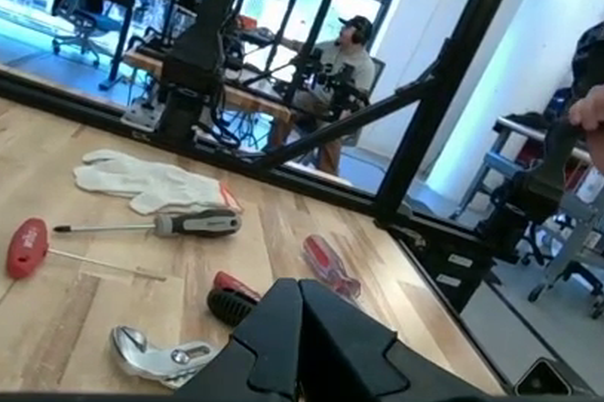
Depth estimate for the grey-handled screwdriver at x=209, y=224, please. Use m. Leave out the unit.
0.463
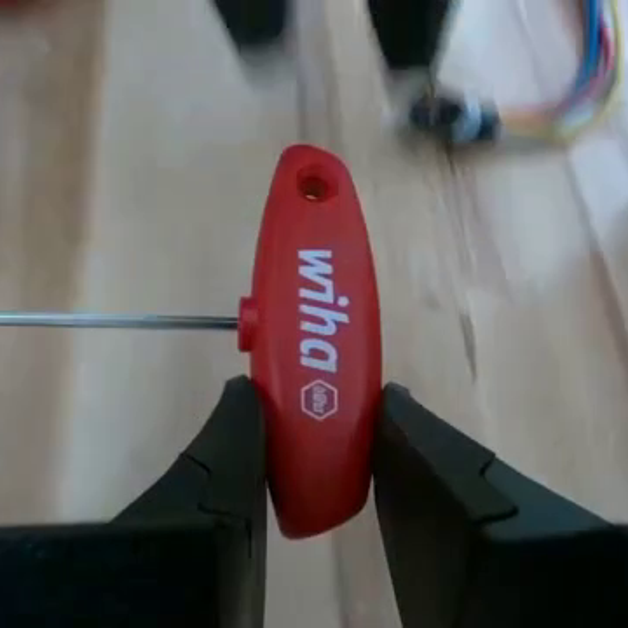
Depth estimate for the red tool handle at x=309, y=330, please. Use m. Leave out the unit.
0.101
